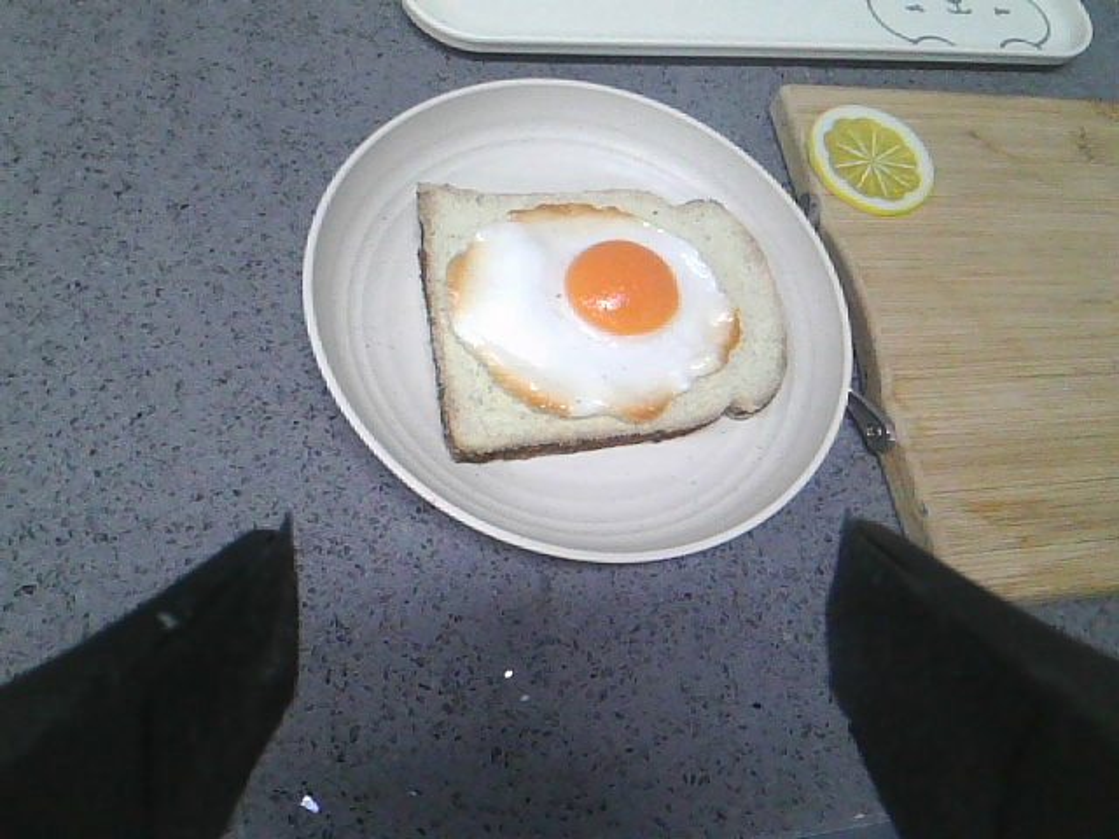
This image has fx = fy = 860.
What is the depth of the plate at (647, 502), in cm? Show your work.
True size ≈ 19.6 cm
Edge pixels: (326, 194), (829, 446)
Size in the image = sqrt((829 - 326)^2 + (446 - 194)^2) = 563 px
Distance from the camera = focal length * true size / size in the image = 860 * 19.6 / 563 = 29.9 cm
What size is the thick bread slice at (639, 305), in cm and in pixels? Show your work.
True size ≈ 13.5 cm
Edge pixels: (430, 324), (777, 294)
Size in the image = sqrt((777 - 430)^2 + (324 - 294)^2) = 348 px
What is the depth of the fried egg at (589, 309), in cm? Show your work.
True size ≈ 9.1 cm
Edge pixels: (515, 211), (664, 408)
Size in the image = sqrt((664 - 515)^2 + (408 - 211)^2) = 247 px
Distance from the camera = focal length * true size / size in the image = 860 * 9.1 / 247 = 31.7 cm
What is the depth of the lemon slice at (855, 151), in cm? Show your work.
True size ≈ 6.1 cm
Edge pixels: (811, 129), (931, 190)
Size in the image = sqrt((931 - 811)^2 + (190 - 129)^2) = 135 px
Distance from the camera = focal length * true size / size in the image = 860 * 6.1 / 135 = 38.9 cm
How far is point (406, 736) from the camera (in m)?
0.25
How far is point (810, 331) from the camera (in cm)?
33.4
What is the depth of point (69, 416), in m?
0.27
